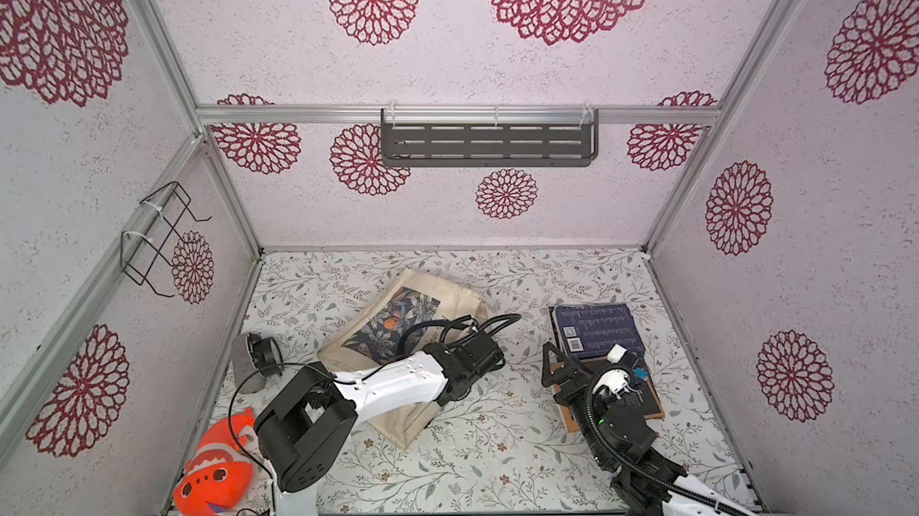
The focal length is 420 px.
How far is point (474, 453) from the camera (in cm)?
86.3
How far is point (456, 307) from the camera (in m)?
0.938
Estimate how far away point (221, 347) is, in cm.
108.2
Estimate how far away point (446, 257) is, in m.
1.223
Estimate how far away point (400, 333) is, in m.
0.967
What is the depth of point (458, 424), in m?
0.900
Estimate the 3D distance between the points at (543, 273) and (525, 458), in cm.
52.1
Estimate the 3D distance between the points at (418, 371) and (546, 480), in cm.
43.2
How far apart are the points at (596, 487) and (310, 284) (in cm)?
84.6
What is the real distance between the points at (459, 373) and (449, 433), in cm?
31.8
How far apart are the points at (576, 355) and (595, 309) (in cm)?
14.0
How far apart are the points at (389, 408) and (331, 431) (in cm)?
11.7
